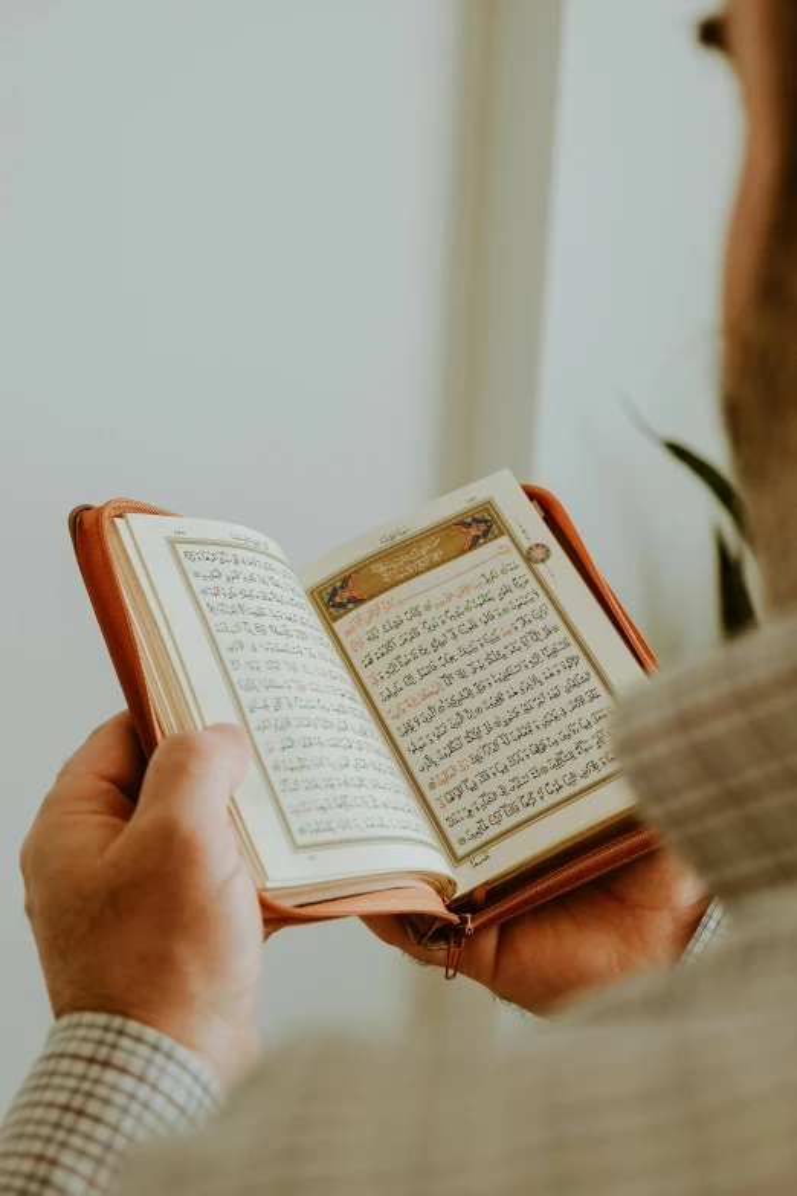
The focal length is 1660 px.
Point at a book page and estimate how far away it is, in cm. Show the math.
Position in the image: (484, 674)
Edge pixels: (417, 512), (554, 845)
Span in the image = sqrt((554 - 417)^2 + (845 - 512)^2) = 360 px
Actual span ≈ 12.9 cm
Distance = focal length * actual span / span in the image = 1660 * 12.9 / 360 = 59.5 cm
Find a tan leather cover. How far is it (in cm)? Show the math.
Position in the image: (390, 898)
Edge pixels: (78, 564), (605, 871)
Span in the image = sqrt((605 - 78)^2 + (871 - 564)^2) = 610 px
Actual span ≈ 18.9 cm
Distance = focal length * actual span / span in the image = 1660 * 18.9 / 610 = 51.4 cm
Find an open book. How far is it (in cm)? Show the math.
Position in the image: (393, 692)
Edge pixels: (86, 578), (631, 793)
Span in the image = sqrt((631 - 86)^2 + (793 - 578)^2) = 586 px
Actual span ≈ 20.1 cm
Distance = focal length * actual span / span in the image = 1660 * 20.1 / 586 = 56.9 cm
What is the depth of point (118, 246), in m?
0.753
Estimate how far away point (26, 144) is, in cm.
71.6
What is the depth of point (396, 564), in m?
0.612
